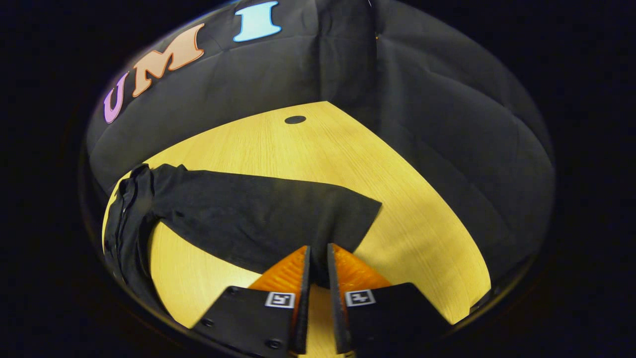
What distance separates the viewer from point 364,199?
18.3 centimetres

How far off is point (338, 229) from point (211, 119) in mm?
595

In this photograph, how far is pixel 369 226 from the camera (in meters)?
0.163

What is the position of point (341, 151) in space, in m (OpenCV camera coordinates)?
(0.044, -0.081, 0.260)

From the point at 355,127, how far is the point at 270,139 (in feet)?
0.600

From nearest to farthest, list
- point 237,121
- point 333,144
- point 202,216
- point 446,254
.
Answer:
point 446,254 → point 202,216 → point 333,144 → point 237,121

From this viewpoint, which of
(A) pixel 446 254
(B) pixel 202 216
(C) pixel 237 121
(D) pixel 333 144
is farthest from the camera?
(C) pixel 237 121

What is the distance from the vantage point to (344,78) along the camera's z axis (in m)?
0.502

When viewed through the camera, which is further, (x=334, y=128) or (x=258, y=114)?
(x=258, y=114)

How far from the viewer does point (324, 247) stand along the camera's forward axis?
0.486 feet

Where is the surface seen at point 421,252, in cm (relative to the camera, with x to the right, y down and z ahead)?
(11.1, 6.8, 13.4)

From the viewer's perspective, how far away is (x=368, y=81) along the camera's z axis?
1.786ft

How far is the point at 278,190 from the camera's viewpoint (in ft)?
0.678

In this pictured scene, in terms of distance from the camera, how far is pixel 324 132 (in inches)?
12.23

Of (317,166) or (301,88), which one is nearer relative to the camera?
(317,166)

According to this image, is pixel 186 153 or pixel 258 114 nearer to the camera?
pixel 186 153

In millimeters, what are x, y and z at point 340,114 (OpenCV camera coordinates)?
(67, -235, 376)

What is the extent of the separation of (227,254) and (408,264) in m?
0.188

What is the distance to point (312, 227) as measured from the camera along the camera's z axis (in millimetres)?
168

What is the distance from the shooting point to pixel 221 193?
21.0cm

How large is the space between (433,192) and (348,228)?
0.138 meters

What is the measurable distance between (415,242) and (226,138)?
0.444 metres

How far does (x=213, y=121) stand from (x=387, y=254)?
0.648 meters
